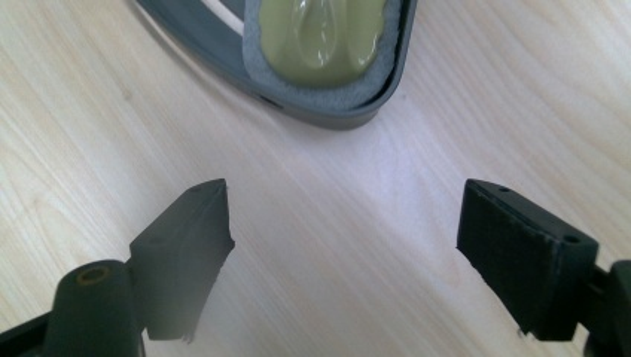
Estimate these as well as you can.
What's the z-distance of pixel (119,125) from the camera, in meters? Around 0.189 m.
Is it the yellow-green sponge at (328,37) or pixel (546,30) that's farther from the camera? I'd go with pixel (546,30).
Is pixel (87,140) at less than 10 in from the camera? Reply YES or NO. YES
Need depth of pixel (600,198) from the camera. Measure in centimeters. Depth: 18.7 cm.
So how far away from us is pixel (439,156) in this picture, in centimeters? It's about 18.8 cm away.
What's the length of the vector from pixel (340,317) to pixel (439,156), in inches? Just about 4.4 in.
